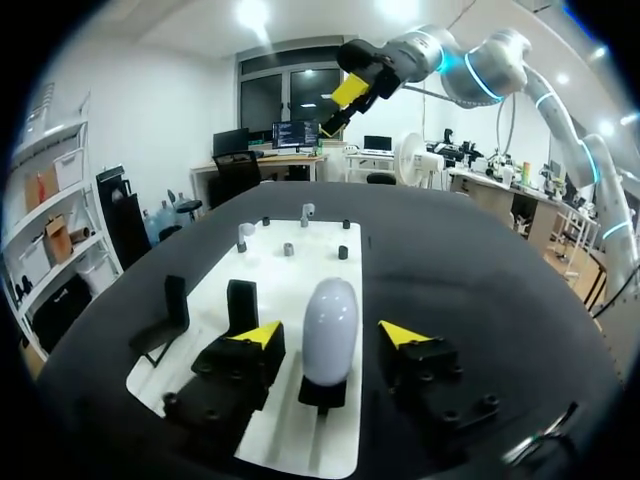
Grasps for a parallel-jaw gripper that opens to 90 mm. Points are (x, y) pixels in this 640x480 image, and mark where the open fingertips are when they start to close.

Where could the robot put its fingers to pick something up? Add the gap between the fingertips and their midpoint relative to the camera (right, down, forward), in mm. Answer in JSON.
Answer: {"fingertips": [[283, 348], [378, 357]], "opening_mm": 46, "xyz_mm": [0, 52, 91]}

